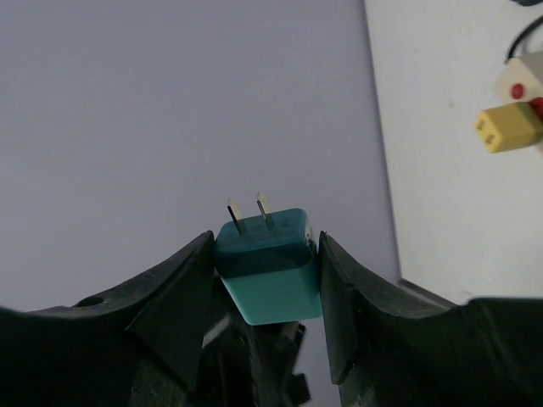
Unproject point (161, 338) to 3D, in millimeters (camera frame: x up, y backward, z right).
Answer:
(-37, -89, -31)

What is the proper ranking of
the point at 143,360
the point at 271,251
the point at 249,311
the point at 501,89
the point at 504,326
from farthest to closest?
the point at 501,89, the point at 249,311, the point at 271,251, the point at 143,360, the point at 504,326

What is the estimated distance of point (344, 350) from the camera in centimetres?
9.9

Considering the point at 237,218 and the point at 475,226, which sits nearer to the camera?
the point at 237,218

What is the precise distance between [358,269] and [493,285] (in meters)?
0.44

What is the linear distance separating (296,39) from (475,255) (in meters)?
0.52

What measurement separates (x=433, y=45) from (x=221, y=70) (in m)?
0.39

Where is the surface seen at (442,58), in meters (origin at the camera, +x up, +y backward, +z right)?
(0.209, -0.479, 0.238)

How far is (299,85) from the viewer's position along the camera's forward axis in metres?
0.69

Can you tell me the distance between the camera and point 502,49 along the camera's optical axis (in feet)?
1.24

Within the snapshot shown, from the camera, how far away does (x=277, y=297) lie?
0.469 feet

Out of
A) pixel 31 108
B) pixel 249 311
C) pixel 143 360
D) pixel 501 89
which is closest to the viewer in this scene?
pixel 143 360

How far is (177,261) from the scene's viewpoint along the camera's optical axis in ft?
0.36

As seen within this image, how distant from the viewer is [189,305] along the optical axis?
0.12m

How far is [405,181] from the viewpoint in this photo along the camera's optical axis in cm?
63.8

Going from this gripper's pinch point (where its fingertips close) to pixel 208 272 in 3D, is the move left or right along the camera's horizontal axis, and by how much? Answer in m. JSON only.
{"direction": "left", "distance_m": 0.025}

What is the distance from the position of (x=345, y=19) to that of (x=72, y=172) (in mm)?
630

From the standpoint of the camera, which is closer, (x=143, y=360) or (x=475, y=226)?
(x=143, y=360)

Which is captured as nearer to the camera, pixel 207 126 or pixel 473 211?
pixel 473 211

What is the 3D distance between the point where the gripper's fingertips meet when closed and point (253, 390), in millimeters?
105

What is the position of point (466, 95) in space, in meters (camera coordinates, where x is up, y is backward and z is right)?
(0.143, -0.444, 0.252)

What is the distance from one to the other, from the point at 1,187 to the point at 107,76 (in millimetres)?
284

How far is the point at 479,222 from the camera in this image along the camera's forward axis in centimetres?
45.4

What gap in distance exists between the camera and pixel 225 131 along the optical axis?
66.6cm

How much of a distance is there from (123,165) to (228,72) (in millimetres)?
276

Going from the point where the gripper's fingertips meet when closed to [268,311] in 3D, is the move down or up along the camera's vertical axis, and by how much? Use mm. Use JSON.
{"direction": "down", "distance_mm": 31}

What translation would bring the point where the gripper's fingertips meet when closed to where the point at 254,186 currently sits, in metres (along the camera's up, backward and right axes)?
(0.048, -0.525, -0.044)
